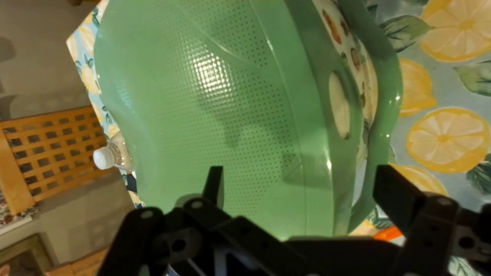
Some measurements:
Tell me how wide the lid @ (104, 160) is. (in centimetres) around 2.6 cm
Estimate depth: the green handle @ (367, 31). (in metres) around 0.258 m
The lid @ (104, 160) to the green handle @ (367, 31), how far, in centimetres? around 34.2 cm
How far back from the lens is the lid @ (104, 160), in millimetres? around 370 mm
